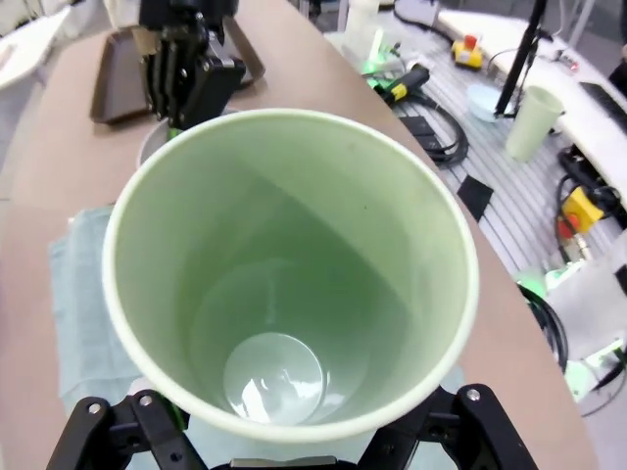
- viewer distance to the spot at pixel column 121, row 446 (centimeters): 8
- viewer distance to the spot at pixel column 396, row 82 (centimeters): 72
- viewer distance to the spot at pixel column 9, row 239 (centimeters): 35
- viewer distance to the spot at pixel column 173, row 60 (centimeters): 22
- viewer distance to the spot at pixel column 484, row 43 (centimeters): 87
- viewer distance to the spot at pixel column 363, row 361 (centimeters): 15
